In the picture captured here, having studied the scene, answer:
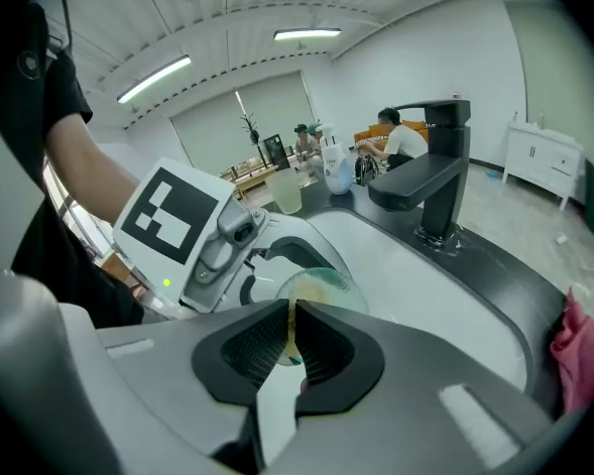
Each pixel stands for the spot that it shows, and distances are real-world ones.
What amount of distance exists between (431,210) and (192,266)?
0.259m

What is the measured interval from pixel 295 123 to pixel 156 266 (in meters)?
4.519

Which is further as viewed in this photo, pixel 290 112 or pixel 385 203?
pixel 290 112

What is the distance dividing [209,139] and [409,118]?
14.843 ft

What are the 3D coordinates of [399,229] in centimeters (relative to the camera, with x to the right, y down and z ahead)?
(17.0, -1.1, 22.5)

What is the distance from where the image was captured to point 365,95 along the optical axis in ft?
8.575

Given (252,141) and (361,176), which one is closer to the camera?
(361,176)

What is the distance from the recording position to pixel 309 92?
2.977 m

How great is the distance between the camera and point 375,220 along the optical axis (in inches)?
10.36

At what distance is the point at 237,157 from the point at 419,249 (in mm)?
4182

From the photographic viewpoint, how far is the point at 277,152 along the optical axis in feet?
10.473

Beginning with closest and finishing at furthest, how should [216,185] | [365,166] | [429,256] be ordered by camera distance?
[216,185]
[429,256]
[365,166]

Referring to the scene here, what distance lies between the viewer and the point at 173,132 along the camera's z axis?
2.552 metres

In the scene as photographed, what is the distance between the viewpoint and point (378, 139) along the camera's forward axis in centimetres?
269.0

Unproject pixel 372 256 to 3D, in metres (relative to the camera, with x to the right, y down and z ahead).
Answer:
(0.123, 0.033, 0.236)

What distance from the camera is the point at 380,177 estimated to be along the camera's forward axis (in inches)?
4.64

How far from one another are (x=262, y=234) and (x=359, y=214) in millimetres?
226

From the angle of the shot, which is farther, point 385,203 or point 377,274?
point 377,274

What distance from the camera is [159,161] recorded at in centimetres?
7.8

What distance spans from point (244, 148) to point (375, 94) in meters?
3.436

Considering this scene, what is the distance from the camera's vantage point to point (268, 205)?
18.84 inches

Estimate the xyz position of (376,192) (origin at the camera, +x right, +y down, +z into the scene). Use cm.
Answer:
(6.2, -3.4, 10.7)

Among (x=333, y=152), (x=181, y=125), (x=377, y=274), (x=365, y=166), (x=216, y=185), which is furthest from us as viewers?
(x=181, y=125)
